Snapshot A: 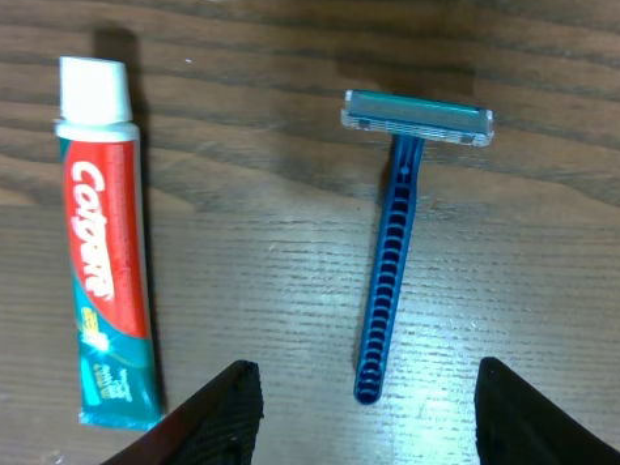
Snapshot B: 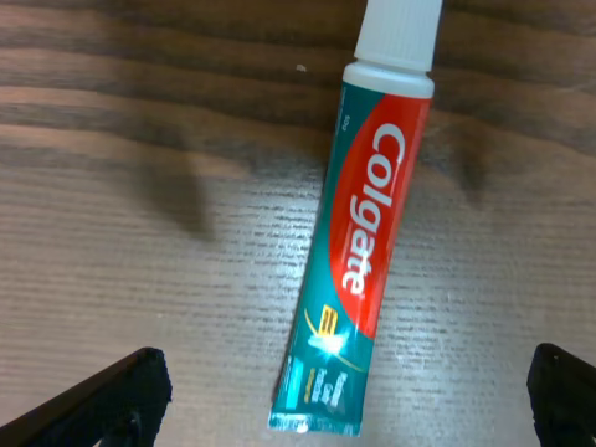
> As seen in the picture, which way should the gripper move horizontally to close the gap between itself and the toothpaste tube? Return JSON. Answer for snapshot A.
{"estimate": "left"}
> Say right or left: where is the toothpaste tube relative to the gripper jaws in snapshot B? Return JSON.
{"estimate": "right"}
